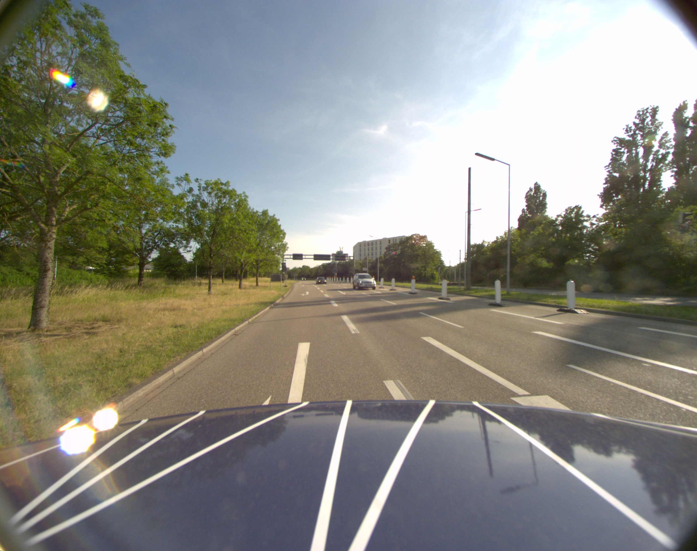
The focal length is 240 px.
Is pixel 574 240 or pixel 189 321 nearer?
pixel 189 321

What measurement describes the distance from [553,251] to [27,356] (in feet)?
150

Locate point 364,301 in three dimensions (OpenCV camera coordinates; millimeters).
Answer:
(984, 1528, 16249)

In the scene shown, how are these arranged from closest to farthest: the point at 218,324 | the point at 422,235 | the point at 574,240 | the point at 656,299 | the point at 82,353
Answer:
1. the point at 82,353
2. the point at 218,324
3. the point at 656,299
4. the point at 574,240
5. the point at 422,235

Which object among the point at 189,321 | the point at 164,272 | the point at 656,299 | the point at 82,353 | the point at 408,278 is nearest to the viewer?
the point at 82,353

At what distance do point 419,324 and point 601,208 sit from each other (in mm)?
62050

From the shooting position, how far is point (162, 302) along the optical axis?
13.8m

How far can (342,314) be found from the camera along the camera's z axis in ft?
34.2

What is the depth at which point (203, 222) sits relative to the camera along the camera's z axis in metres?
18.7

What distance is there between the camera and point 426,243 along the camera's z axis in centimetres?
6653

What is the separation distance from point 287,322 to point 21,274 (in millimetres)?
31151

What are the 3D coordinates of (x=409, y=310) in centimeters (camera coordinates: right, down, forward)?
(283, 155, 1167)

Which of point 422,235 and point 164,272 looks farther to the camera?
point 422,235

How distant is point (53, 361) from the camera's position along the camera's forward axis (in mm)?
4655

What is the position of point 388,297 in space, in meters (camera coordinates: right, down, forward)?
(2.96, 1.47, 18.78)

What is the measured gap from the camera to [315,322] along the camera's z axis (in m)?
8.82

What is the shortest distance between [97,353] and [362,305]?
10782 millimetres

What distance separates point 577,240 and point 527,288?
10116 millimetres

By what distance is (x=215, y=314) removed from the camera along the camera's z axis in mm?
10341

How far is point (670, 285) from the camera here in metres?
21.7

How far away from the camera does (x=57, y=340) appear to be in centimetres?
660

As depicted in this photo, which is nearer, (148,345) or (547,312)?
(148,345)

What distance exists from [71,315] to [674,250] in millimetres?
41954
